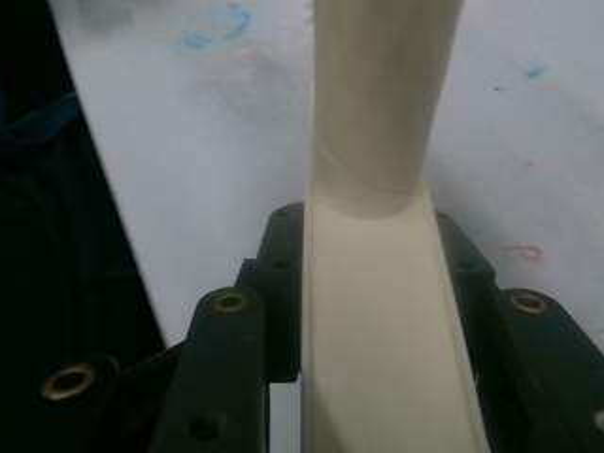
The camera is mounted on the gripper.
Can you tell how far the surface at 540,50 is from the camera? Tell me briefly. The surface at 540,50 appears at a camera distance of 21.5 cm.
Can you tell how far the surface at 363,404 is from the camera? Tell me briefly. The surface at 363,404 appears at a camera distance of 6.4 cm.
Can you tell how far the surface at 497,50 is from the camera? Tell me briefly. The surface at 497,50 appears at a camera distance of 22.2 cm.
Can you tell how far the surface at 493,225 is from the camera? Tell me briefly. The surface at 493,225 appears at a camera distance of 17.6 cm.
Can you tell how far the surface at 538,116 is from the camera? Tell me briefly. The surface at 538,116 appears at a camera distance of 19.7 cm.
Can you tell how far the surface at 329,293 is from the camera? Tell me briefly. The surface at 329,293 appears at a camera distance of 7.8 cm.
